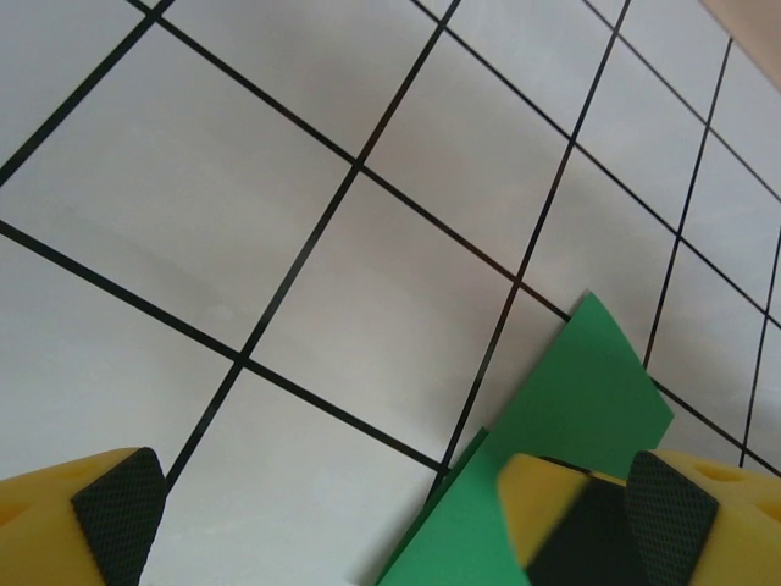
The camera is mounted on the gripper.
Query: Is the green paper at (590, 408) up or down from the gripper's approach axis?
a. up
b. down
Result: b
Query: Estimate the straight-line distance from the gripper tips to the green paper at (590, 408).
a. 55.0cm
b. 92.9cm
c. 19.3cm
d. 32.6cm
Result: c
